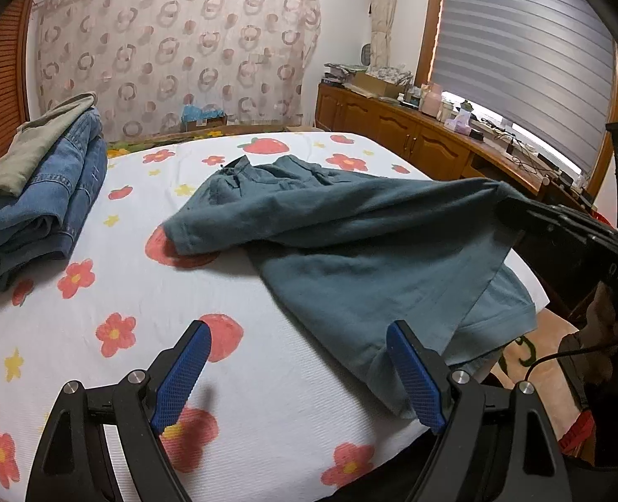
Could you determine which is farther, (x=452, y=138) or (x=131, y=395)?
(x=452, y=138)

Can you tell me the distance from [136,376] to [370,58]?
2434 mm

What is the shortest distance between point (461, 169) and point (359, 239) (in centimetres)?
130.4

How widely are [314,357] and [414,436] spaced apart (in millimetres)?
84

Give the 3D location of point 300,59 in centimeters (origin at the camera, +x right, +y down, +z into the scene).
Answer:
(-5.1, -159.1, 171.6)

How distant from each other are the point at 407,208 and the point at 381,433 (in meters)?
0.147

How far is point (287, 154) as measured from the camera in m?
0.347

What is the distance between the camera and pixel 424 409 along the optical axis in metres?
0.067

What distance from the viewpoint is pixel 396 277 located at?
0.167 meters

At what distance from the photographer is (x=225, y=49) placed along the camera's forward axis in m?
1.442

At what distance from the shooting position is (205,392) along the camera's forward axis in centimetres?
12.3

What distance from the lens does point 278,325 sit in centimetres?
16.6

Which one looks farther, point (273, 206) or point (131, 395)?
point (273, 206)

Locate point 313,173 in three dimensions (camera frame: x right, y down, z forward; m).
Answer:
(0.006, -0.101, 0.326)

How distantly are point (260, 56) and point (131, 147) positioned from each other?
1261 millimetres

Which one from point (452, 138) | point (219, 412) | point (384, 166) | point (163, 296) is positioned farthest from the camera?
point (452, 138)

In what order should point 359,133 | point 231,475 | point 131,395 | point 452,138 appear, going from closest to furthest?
1. point 131,395
2. point 231,475
3. point 452,138
4. point 359,133

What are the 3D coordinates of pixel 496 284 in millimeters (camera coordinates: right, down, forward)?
(200, 34, 222)

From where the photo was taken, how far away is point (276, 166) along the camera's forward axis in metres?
0.316

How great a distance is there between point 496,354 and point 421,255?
11.5cm

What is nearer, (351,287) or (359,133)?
(351,287)

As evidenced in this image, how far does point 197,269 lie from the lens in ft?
0.623

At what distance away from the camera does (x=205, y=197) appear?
0.239 meters
